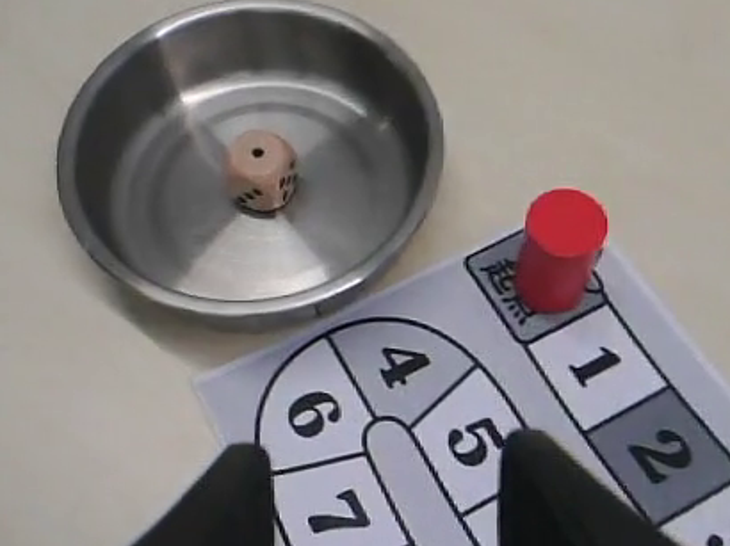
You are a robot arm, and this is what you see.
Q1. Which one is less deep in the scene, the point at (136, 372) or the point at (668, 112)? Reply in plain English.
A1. Weighing the point at (136, 372) against the point at (668, 112) for camera distance, the nearer is the point at (136, 372).

